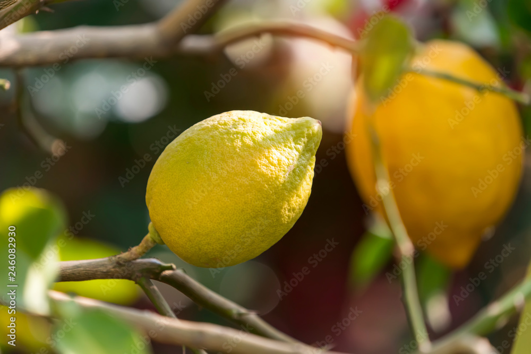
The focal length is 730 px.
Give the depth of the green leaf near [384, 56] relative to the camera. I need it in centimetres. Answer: about 30.0 cm
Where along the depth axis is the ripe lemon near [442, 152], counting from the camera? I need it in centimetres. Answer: about 35.6 cm
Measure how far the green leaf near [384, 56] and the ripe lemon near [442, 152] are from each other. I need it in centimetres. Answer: about 7.7 cm
